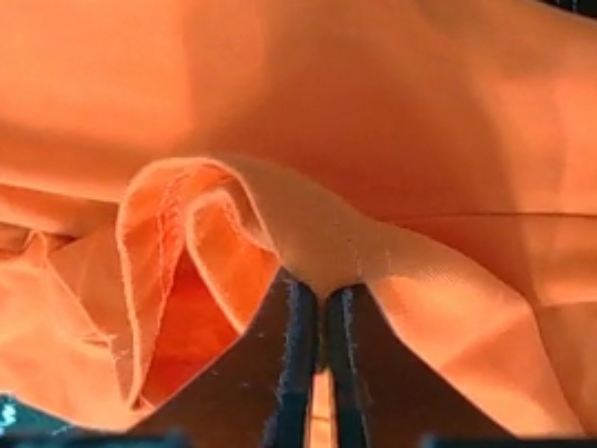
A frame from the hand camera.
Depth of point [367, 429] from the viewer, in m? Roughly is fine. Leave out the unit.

0.08

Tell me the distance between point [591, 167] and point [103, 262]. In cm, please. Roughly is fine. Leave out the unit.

13

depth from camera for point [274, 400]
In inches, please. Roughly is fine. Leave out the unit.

3

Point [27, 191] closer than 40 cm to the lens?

Yes

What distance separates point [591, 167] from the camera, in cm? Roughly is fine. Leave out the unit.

18

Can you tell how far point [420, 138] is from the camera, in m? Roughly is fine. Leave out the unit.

0.19

